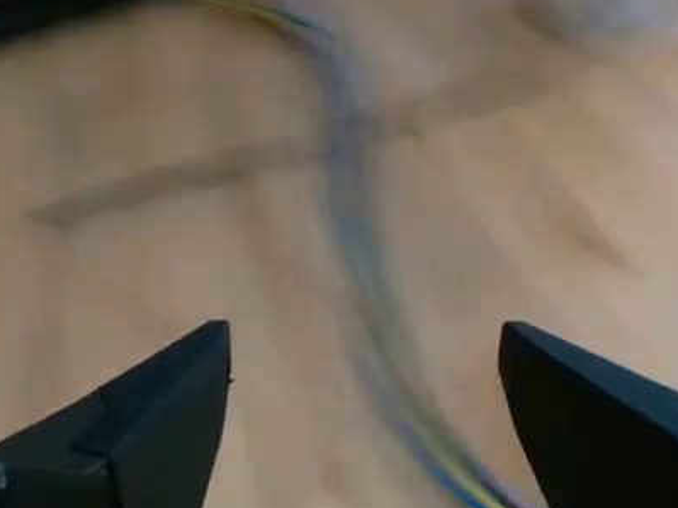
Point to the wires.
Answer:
(352,237)

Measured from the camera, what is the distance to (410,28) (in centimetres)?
36.6

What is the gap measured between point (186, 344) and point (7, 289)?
0.226 meters

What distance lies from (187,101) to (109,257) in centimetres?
12.8

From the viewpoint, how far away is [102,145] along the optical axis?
1.090ft

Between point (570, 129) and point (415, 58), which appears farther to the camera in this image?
point (415, 58)

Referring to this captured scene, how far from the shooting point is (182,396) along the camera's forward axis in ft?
0.247

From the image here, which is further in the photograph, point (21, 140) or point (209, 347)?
point (21, 140)

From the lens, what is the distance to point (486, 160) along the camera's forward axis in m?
0.278

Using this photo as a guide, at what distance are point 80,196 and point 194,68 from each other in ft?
0.409

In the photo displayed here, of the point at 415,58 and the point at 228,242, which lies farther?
the point at 415,58

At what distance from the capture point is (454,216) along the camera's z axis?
25.8 cm

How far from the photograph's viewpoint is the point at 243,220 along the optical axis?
27.5 centimetres

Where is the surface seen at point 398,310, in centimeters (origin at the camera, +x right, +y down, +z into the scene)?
(2.4, 2.3, 23.0)

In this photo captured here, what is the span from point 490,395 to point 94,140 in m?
0.276

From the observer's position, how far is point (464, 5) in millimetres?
375

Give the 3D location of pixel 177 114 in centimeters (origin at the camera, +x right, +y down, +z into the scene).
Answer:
(-10.2, -8.7, 34.2)

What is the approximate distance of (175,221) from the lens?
0.922 ft
